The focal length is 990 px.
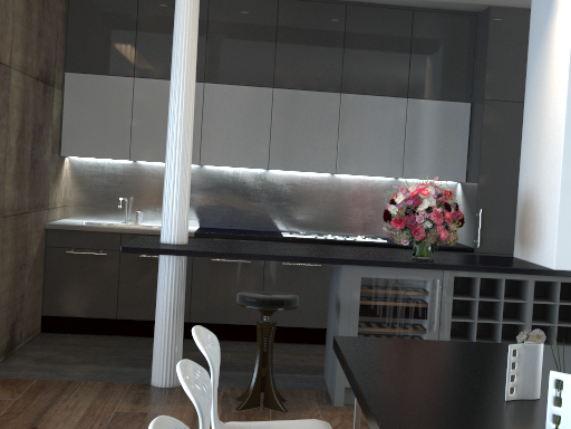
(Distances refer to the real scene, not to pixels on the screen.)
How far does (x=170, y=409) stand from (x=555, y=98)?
3.14m

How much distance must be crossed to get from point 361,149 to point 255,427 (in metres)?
5.17

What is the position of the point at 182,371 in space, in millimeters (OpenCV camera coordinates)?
(-304, 465, 2969)

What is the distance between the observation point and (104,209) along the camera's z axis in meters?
9.11

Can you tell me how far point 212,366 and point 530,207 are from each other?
3849 mm

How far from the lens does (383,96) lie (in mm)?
8786

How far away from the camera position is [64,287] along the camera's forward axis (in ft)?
27.4

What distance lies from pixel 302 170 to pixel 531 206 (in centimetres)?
256

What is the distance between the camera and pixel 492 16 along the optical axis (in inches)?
329

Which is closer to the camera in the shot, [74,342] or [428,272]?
[428,272]

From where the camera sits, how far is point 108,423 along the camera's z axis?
5549 millimetres

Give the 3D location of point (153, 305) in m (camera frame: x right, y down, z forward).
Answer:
(-1.09, 0.76, 8.37)

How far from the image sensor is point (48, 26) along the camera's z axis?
7.98m

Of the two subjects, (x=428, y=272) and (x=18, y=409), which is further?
(x=428, y=272)

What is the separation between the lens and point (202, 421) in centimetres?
287

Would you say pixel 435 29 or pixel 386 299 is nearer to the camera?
pixel 386 299

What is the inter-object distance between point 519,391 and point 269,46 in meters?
5.94

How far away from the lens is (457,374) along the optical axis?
362 centimetres

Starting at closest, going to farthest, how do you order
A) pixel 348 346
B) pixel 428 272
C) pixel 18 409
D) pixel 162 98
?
1. pixel 348 346
2. pixel 18 409
3. pixel 428 272
4. pixel 162 98

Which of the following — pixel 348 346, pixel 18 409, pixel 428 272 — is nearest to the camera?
pixel 348 346

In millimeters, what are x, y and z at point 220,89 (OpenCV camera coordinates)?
(-563, -1086, 8735)

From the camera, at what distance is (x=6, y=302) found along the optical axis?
23.4 ft

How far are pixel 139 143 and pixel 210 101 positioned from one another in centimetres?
71
